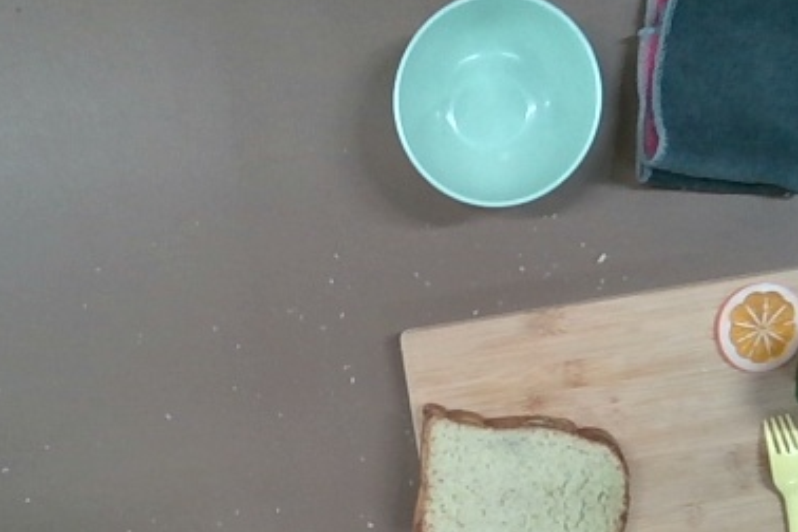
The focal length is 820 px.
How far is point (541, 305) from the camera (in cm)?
54.9
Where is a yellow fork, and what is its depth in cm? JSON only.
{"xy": [790, 461], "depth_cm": 54.0}
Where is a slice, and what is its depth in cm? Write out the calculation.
Location: (522, 497)
Edge pixels: (420, 488), (626, 508)
Size in the image = sqrt((626 - 420)^2 + (508 - 488)^2) = 207 px
True size ≈ 13.7 cm
Depth = focal length * true size / size in the image = 820 * 13.7 / 207 = 54.3 cm
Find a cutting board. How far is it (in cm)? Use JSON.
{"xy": [630, 366], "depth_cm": 54.1}
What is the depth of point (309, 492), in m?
0.580
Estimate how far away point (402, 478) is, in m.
0.577
